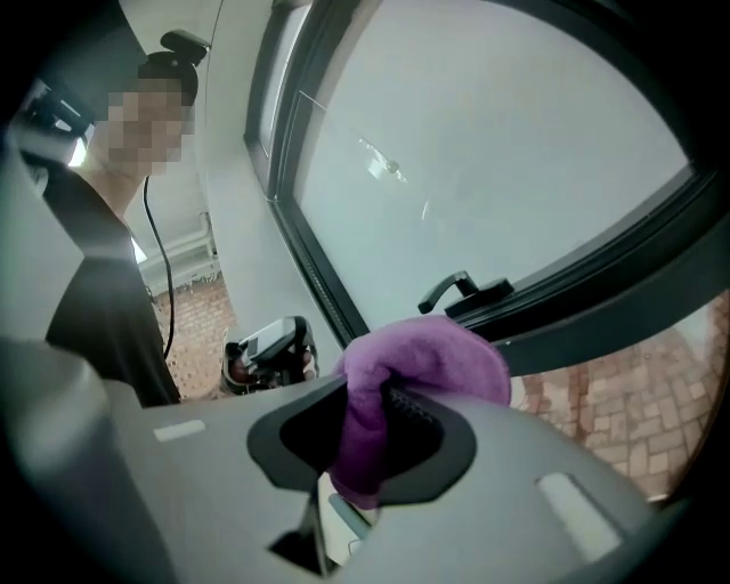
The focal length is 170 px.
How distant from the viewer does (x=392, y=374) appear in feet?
0.312

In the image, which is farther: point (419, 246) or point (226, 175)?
point (226, 175)

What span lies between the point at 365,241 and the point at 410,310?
0.221 metres

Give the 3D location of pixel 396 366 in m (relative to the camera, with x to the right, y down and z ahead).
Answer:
(0.017, 0.044, 0.093)

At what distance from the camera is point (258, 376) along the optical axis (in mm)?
201

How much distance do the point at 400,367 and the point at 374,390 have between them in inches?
0.83

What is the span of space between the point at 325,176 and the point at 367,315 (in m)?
0.477

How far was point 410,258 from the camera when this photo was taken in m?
0.376

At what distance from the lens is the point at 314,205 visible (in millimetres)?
594

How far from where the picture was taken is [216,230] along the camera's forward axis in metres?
0.582

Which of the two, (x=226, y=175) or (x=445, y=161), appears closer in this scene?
(x=445, y=161)

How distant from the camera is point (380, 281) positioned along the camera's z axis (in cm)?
47.0

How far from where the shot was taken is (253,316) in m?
0.531

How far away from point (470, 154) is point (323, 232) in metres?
0.511

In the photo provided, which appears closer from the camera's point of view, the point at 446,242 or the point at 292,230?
the point at 446,242

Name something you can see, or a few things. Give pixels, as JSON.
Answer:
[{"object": "handle", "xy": [465, 290]}]

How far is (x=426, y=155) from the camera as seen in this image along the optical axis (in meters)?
0.260

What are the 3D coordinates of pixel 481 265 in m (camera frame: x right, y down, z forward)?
(0.201, -0.044, 0.265)
